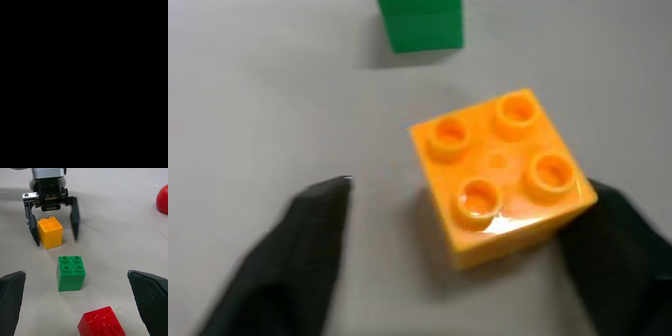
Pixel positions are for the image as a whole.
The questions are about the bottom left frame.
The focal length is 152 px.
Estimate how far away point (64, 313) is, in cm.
18.0
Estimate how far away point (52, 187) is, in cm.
24.3
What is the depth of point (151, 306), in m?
0.076
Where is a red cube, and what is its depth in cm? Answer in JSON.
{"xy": [100, 328], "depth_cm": 13.6}
